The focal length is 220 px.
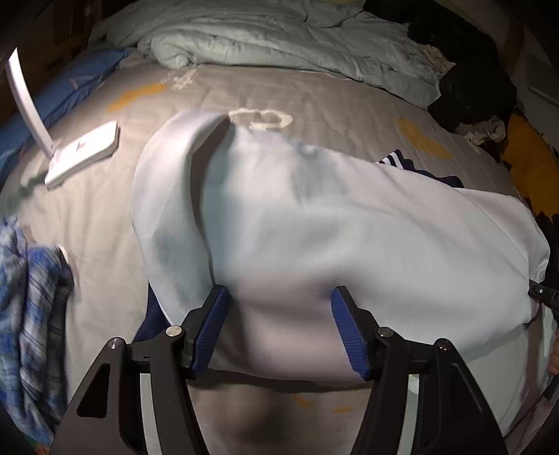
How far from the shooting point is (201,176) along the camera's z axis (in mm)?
126

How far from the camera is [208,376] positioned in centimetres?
11.3

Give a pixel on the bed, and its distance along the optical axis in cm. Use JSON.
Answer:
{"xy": [314, 91], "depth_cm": 35.5}

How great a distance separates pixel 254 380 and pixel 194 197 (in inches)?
4.78

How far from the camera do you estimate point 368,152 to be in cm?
26.5

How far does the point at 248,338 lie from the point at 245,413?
0.060 meters

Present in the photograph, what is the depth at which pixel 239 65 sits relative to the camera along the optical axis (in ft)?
1.290

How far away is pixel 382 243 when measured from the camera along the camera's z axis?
126 millimetres

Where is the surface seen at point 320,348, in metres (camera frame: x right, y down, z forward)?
(0.024, 0.064, 0.106)

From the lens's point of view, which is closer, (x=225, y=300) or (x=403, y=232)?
(x=225, y=300)

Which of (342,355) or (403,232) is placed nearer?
(342,355)

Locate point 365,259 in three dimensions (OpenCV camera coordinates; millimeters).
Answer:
(52, 15, 120)

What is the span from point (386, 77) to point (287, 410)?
0.679 m

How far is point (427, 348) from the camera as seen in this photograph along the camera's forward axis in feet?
0.206

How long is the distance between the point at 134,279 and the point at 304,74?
517mm

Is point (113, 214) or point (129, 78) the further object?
point (129, 78)

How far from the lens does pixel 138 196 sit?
10.9 cm

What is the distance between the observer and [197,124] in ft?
0.411
